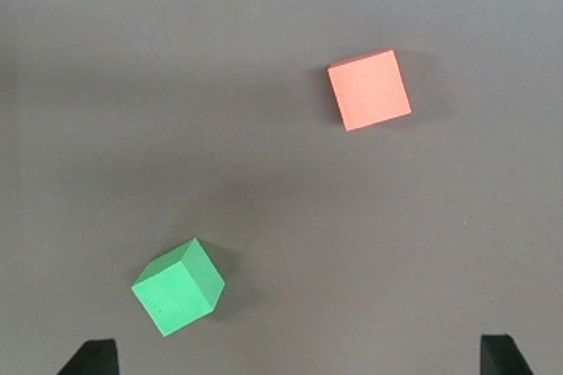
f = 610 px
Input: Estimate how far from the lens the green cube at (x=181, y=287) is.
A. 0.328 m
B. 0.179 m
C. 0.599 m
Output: C. 0.599 m
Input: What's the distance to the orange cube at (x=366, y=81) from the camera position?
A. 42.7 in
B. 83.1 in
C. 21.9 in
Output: C. 21.9 in
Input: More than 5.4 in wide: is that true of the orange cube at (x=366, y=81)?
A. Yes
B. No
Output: B. No
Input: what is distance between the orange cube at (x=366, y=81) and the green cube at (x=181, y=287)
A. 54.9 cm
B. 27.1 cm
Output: B. 27.1 cm
